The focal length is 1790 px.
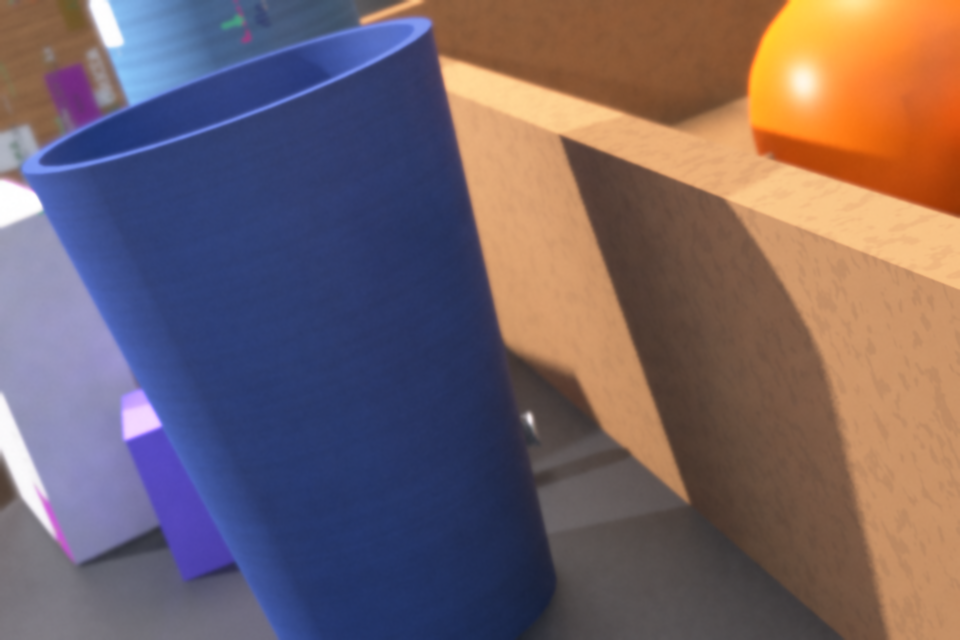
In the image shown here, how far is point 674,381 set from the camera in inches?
12.52

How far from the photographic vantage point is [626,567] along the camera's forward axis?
32.6cm

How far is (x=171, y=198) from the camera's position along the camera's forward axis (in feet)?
0.900

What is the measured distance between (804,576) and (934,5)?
0.513 feet

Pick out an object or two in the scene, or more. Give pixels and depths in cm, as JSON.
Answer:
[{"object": "cup", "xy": [318, 333], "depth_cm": 28.4}]

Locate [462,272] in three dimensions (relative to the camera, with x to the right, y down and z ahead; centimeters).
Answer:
(-0.3, -0.8, 30.0)

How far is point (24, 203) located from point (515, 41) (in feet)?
0.792

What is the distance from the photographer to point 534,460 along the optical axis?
390 mm

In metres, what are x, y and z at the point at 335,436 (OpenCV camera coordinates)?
(-0.023, 0.019, 0.291)

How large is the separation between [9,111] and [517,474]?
2.975 meters

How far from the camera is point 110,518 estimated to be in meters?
0.422

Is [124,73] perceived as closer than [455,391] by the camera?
No

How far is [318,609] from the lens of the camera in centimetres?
30.6

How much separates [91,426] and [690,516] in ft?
0.504

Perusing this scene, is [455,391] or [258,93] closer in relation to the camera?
[455,391]

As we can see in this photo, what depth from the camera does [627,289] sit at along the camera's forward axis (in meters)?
0.325

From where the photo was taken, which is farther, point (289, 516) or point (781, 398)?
point (289, 516)

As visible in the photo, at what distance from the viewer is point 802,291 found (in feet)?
0.772
